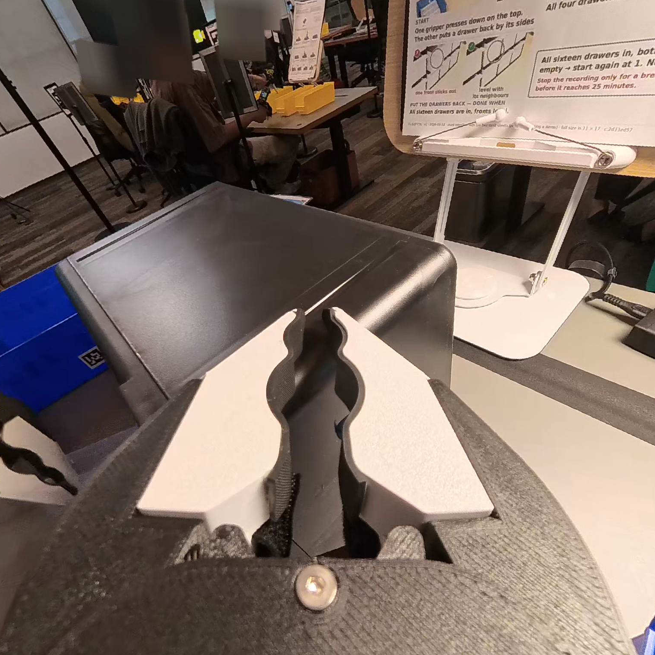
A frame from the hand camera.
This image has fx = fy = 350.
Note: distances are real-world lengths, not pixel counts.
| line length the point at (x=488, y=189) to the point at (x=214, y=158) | 160.5 cm |
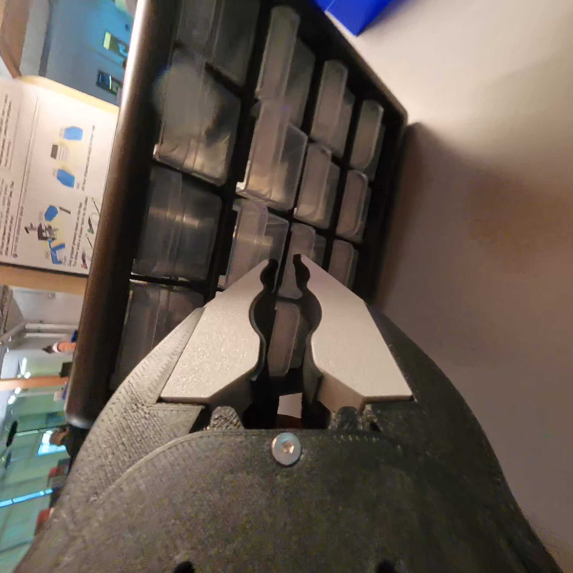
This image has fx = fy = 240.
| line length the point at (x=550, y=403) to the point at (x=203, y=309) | 19.7 cm |
